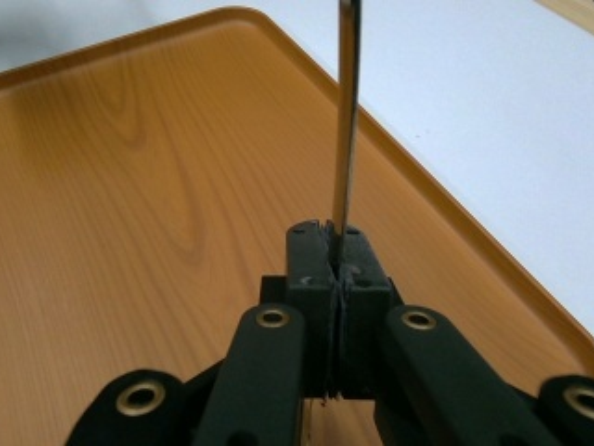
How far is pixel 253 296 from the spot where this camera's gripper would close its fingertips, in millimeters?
106

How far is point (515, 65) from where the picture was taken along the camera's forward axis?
330 mm

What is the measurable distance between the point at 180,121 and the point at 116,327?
15.0 centimetres

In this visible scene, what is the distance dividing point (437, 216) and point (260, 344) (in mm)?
199

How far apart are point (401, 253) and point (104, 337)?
16.1cm

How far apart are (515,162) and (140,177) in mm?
245

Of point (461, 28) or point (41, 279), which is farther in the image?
point (461, 28)

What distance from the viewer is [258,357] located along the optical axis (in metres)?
0.061

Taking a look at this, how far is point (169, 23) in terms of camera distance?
0.332 meters

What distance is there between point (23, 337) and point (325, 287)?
18.9cm

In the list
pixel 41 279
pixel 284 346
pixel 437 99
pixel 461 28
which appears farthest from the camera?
pixel 461 28

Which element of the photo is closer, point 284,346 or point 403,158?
point 284,346

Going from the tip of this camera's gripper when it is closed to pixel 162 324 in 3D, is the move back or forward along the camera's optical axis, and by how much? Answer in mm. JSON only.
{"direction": "forward", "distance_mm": 88}

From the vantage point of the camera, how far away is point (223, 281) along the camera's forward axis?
0.215 m

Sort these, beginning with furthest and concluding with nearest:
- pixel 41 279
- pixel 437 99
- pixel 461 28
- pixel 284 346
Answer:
1. pixel 461 28
2. pixel 437 99
3. pixel 41 279
4. pixel 284 346

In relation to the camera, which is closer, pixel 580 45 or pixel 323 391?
pixel 323 391

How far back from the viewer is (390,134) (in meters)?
0.265

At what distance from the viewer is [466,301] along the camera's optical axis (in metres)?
0.212

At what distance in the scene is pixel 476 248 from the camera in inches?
8.94

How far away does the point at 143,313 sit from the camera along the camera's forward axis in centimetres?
20.3

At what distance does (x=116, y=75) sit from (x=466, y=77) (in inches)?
10.83

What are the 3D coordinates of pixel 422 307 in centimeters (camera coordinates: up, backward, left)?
(-1.6, -7.5, -2.3)

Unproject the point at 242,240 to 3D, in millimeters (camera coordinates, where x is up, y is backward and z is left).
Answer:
(-10, -229, 31)

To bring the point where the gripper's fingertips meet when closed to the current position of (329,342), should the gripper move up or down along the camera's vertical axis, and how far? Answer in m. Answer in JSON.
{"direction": "down", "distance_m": 0.017}

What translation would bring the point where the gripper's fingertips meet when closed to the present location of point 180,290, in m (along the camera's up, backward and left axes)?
(-0.029, -0.098, 0.066)

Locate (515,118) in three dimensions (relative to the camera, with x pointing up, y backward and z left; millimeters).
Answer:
(76, -296, -157)

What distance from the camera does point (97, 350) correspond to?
0.192 m
